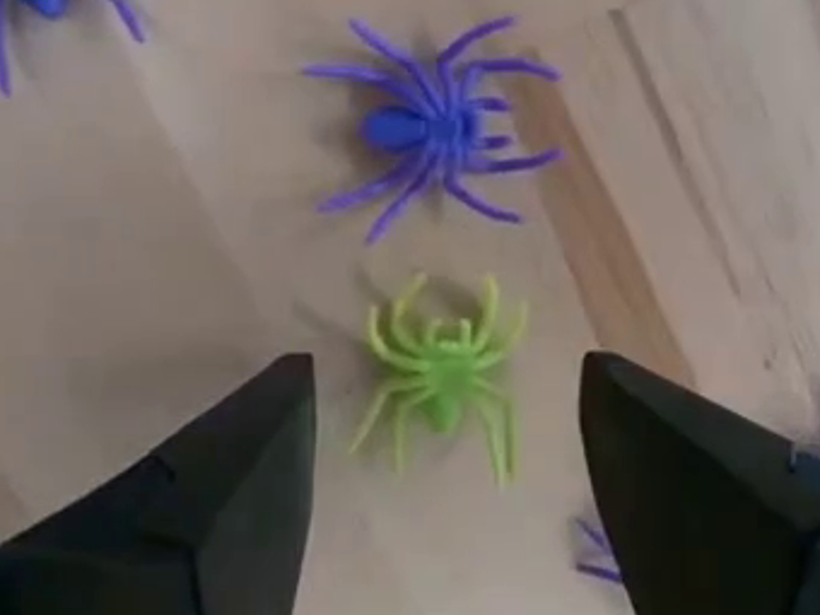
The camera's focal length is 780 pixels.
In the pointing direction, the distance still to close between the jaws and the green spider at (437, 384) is 0.3 inches.
